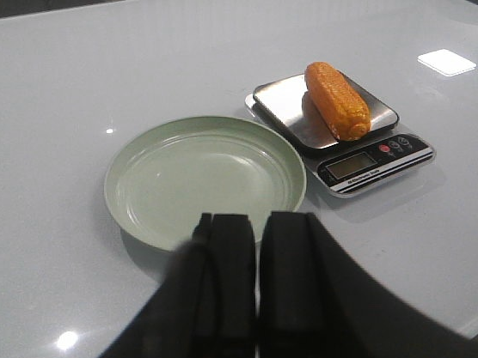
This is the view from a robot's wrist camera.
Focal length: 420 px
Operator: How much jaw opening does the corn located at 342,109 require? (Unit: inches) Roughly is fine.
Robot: Approximately 2 in.
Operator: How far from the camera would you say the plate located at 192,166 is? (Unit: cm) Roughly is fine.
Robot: Its depth is about 46 cm.
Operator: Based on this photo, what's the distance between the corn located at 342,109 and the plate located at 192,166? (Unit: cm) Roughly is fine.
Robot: Just about 17 cm.
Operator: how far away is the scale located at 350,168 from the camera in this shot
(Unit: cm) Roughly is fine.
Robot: It's roughly 44 cm from the lens.
